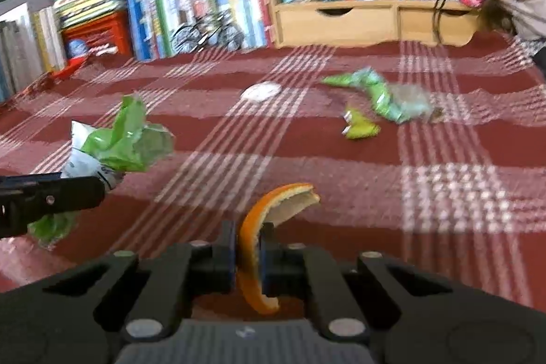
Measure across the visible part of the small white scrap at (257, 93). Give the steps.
Real size: about 5.6 cm
Edges: (241, 98), (280, 86)
Size in the image = sqrt((280 - 241)^2 + (98 - 86)^2) = 41 px
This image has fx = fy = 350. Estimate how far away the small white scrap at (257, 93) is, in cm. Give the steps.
Distance = focal length * real size / size in the image = 350 * 5.6 / 41 = 47.8 cm
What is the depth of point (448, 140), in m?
0.295
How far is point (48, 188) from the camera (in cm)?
16.1
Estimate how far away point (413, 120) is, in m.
0.340
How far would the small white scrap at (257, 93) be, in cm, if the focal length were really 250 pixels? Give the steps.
Distance = focal length * real size / size in the image = 250 * 5.6 / 41 = 34.1 cm
